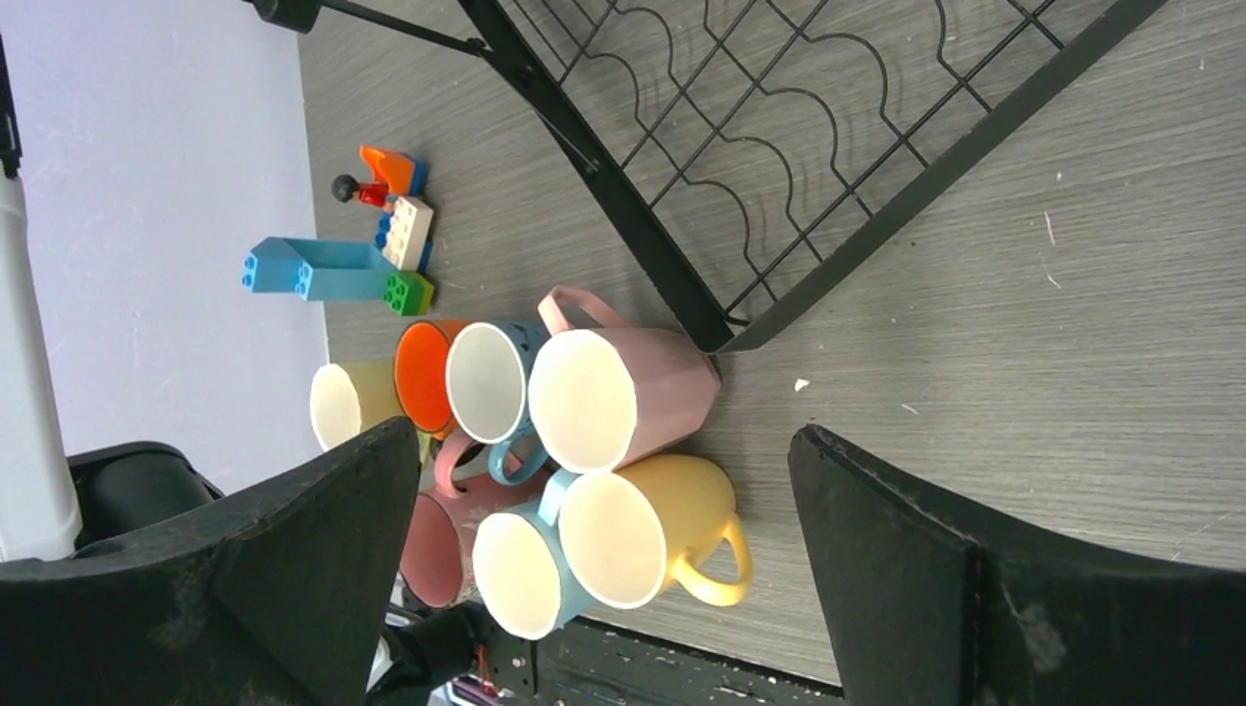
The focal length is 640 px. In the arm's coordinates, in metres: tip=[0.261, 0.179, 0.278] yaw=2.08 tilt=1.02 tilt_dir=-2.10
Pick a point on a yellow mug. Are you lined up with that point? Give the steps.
Yellow mug: pixel (647, 518)
Where the gripper would land if lowered vertically: (911, 375)
Error right in the image ≈ -0.112 m
Error up in the image ≈ -0.080 m
Image right, in the arm's axes = (cos(yaw), sin(yaw)) = (cos(2.08), sin(2.08)) = (-0.487, 0.873)
Image up, in the arm's axes = (-sin(yaw), cos(yaw)) = (-0.873, -0.487)
Move = error right * image right + error up * image up = -0.112 * (-0.487, 0.873) + (-0.080) * (-0.873, -0.487) = (0.124, -0.059) m
Target = tip + move = (0.261, 0.179) + (0.124, -0.059) = (0.385, 0.120) m
Length of the move = sqrt(0.124^2 + (-0.059)^2) = 0.137 m
Lined up (within 0.02 m)? 0.137 >= 0.02, so no
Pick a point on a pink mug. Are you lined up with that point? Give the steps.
Pink mug: pixel (625, 383)
Where the gripper would land if lowered vertically: (911, 375)
Error right in the image ≈ -0.117 m
Error up in the image ≈ -0.004 m
Image right, in the arm's axes = (cos(yaw), sin(yaw)) = (cos(2.08), sin(2.08)) = (-0.487, 0.873)
Image up, in the arm's axes = (-sin(yaw), cos(yaw)) = (-0.873, -0.487)
Move = error right * image right + error up * image up = -0.117 * (-0.487, 0.873) + (-0.004) * (-0.873, -0.487) = (0.060, -0.100) m
Target = tip + move = (0.261, 0.179) + (0.060, -0.100) = (0.321, 0.079) m
Length of the move = sqrt(0.060^2 + (-0.100)^2) = 0.117 m
Lined up (within 0.02 m)? 0.117 >= 0.02, so no
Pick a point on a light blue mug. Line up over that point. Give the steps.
Light blue mug: pixel (491, 359)
Where the gripper would land if lowered vertically: (911, 375)
Error right in the image ≈ -0.253 m
Error up in the image ≈ 0.005 m
Image right, in the arm's axes = (cos(yaw), sin(yaw)) = (cos(2.08), sin(2.08)) = (-0.487, 0.873)
Image up, in the arm's axes = (-sin(yaw), cos(yaw)) = (-0.873, -0.487)
Move = error right * image right + error up * image up = -0.253 * (-0.487, 0.873) + 0.005 * (-0.873, -0.487) = (0.119, -0.223) m
Target = tip + move = (0.261, 0.179) + (0.119, -0.223) = (0.380, -0.044) m
Length of the move = sqrt(0.119^2 + (-0.223)^2) = 0.253 m
Already lined up (within 0.02 m)? 0.253 >= 0.02, so no
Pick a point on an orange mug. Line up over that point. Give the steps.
Orange mug: pixel (429, 334)
Where the gripper would land if lowered vertically: (911, 375)
Error right in the image ≈ -0.335 m
Error up in the image ≈ 0.022 m
Image right, in the arm's axes = (cos(yaw), sin(yaw)) = (cos(2.08), sin(2.08)) = (-0.487, 0.873)
Image up, in the arm's axes = (-sin(yaw), cos(yaw)) = (-0.873, -0.487)
Move = error right * image right + error up * image up = -0.335 * (-0.487, 0.873) + 0.022 * (-0.873, -0.487) = (0.144, -0.303) m
Target = tip + move = (0.261, 0.179) + (0.144, -0.303) = (0.405, -0.124) m
Length of the move = sqrt(0.144^2 + (-0.303)^2) = 0.335 m
Already lined up (within 0.02 m)? 0.335 >= 0.02, so no
